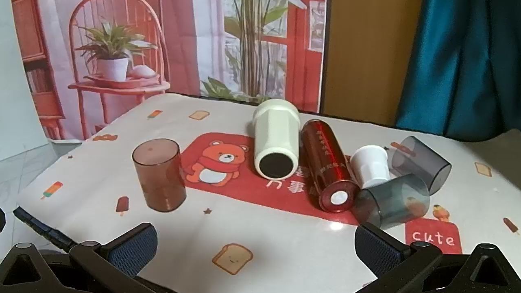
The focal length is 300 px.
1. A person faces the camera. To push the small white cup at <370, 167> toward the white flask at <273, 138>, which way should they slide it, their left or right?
right
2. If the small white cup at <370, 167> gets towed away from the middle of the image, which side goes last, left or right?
left
